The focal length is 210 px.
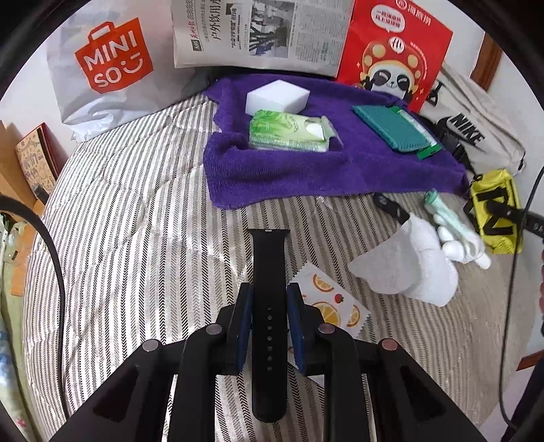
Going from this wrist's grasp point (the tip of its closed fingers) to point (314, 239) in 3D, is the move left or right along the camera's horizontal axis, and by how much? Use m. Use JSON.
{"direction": "right", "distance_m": 0.036}

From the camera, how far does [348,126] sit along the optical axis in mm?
245

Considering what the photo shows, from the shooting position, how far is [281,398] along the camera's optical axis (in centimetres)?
8.2

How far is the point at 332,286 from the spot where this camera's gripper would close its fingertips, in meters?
0.046

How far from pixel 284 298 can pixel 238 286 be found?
3.3 cm

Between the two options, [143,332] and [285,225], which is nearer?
[143,332]

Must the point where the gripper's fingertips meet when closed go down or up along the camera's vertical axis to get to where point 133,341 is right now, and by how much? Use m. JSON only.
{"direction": "down", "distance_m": 0.036}

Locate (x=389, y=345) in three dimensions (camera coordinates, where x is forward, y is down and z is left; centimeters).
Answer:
(6.0, 4.1, -4.5)

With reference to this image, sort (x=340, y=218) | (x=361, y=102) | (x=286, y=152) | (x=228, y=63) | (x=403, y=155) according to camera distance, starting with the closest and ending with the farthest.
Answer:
(x=286, y=152)
(x=340, y=218)
(x=228, y=63)
(x=403, y=155)
(x=361, y=102)

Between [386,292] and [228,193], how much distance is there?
147 millimetres

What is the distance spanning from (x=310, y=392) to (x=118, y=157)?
0.290m

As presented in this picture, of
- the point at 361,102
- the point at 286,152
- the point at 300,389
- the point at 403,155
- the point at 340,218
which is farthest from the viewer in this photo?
the point at 361,102

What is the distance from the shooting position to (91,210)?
149 mm

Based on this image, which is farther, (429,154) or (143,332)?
(429,154)

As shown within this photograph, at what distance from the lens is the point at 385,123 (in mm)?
241

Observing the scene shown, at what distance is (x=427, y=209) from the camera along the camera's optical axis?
186 millimetres

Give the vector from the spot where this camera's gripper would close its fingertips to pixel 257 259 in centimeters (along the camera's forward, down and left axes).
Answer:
(0.7, -2.0, 0.7)

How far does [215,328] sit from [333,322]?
0.282ft

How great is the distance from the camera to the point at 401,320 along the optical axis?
0.425ft

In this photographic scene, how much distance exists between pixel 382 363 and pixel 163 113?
0.343m

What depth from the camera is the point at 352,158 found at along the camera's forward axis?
15.2cm

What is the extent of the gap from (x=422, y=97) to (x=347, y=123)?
260mm

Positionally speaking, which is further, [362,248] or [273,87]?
[273,87]

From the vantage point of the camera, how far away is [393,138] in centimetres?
22.5

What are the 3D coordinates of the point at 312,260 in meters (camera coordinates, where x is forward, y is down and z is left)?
(0.149, 0.017, -0.032)

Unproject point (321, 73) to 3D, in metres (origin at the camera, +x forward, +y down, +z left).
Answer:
(0.258, -0.268, -0.086)

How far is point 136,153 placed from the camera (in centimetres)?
18.9
